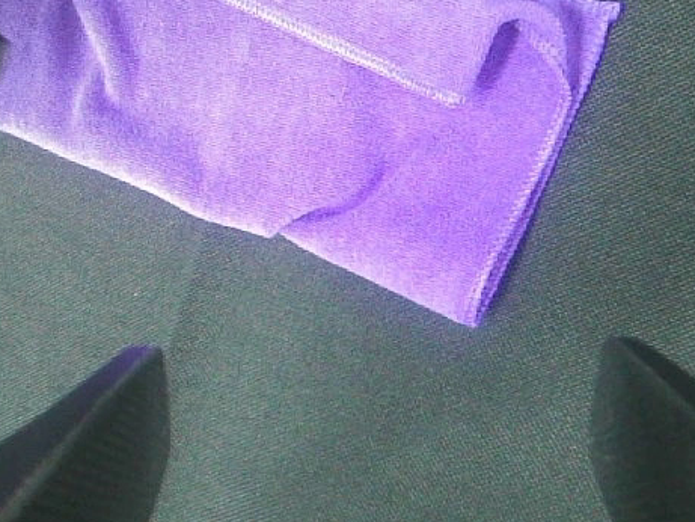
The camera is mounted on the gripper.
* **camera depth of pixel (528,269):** 0.29 m
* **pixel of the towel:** (299,92)
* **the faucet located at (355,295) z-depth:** faucet not found
